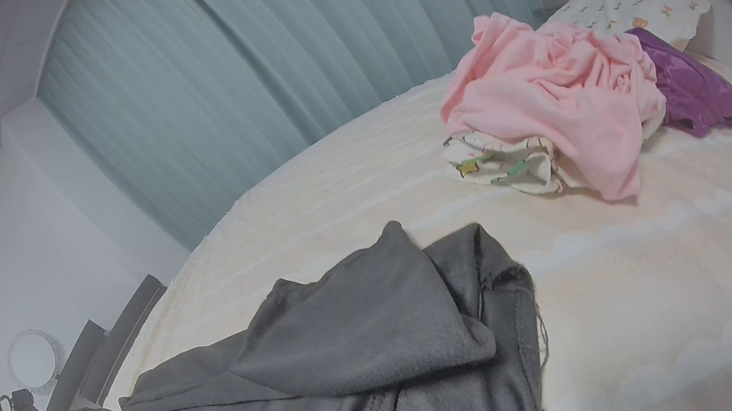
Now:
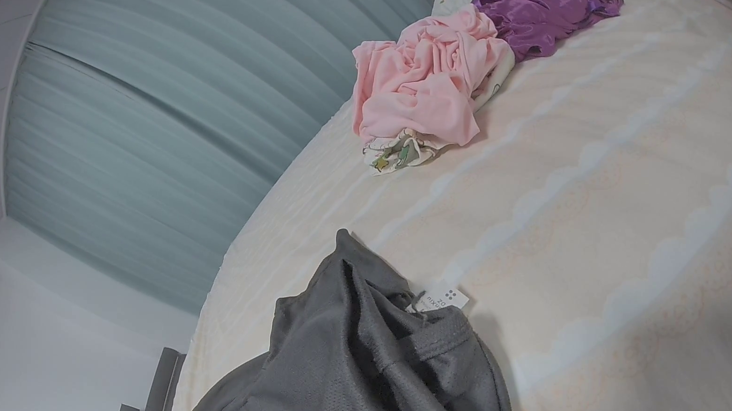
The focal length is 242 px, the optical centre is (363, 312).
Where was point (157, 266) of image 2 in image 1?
[167, 191]
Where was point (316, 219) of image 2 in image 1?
[351, 204]
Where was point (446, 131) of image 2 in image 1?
[606, 172]
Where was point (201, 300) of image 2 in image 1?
[198, 240]
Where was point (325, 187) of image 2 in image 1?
[374, 168]
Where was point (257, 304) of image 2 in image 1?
[246, 281]
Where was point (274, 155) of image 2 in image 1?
[323, 116]
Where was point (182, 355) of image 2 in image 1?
[162, 290]
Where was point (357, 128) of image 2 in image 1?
[447, 110]
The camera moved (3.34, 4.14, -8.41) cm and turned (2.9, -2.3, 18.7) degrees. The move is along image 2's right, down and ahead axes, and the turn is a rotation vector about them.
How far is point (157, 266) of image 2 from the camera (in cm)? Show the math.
In image 1: (167, 191)
Lens distortion: too large to triangulate
Estimated depth ≈ 172.2 cm
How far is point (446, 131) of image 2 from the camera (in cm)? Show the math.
In image 1: (606, 172)
Lens distortion: too large to triangulate
Estimated depth ≈ 16.8 cm
